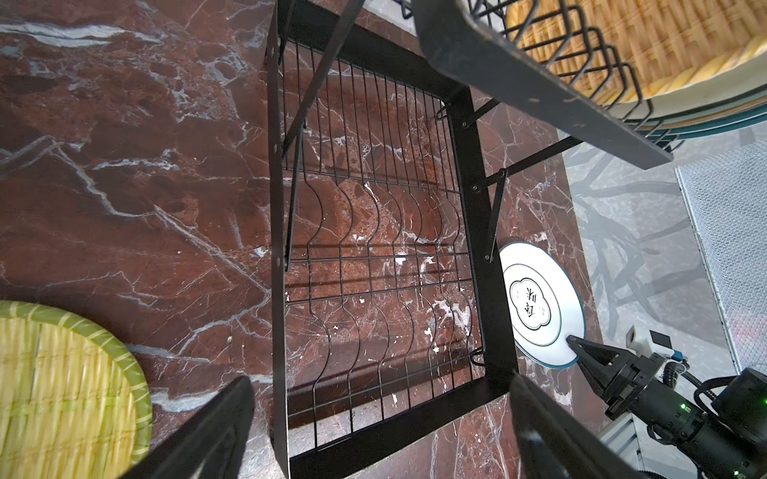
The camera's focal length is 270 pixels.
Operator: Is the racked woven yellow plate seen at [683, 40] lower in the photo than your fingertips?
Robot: No.
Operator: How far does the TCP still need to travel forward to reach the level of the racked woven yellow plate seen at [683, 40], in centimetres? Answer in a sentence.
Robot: Looking down the gripper's axis, the fingertips are behind the racked woven yellow plate seen at [683, 40] by 13.3 cm.
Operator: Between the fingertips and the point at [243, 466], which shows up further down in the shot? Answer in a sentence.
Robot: The point at [243, 466] is further down in the shot.
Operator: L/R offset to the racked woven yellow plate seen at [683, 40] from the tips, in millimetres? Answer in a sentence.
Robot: The side-to-side move that centers the gripper on the racked woven yellow plate seen at [683, 40] is 183 mm right.
